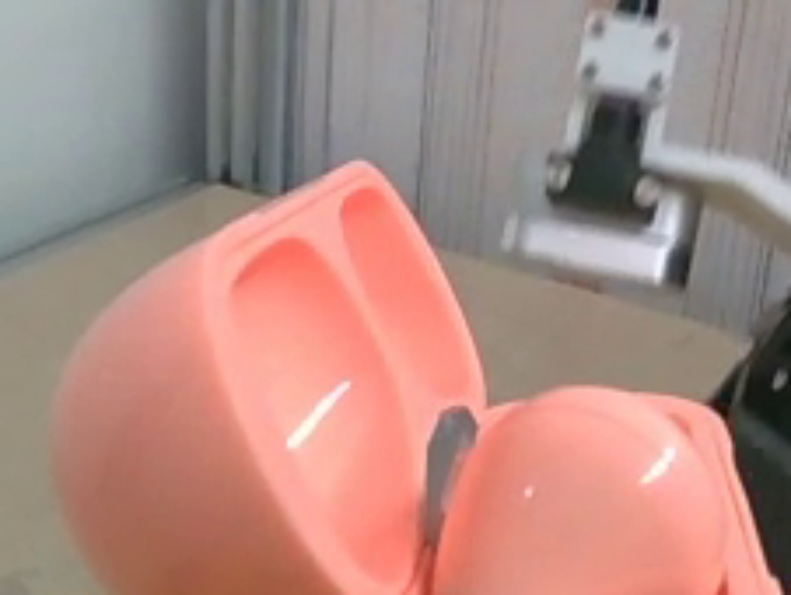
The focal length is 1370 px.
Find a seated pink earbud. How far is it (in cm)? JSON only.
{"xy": [582, 530], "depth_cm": 7.3}
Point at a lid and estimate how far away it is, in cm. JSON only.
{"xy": [257, 397], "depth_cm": 7.3}
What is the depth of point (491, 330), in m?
0.727
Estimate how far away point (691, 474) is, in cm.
7.6
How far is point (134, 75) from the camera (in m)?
0.927
